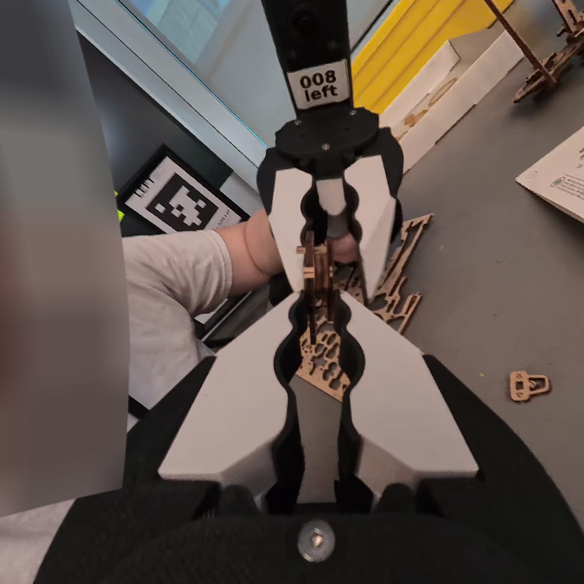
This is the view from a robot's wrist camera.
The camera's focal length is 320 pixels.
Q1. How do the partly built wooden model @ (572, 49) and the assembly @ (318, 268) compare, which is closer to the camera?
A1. The assembly

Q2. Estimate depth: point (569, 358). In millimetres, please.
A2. About 128 millimetres

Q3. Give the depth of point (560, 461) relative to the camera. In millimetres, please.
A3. About 108 millimetres

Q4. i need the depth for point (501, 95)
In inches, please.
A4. About 12.6 inches

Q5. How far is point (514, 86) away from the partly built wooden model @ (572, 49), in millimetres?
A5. About 78 millimetres

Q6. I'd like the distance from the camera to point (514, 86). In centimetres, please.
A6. About 31.1 centimetres

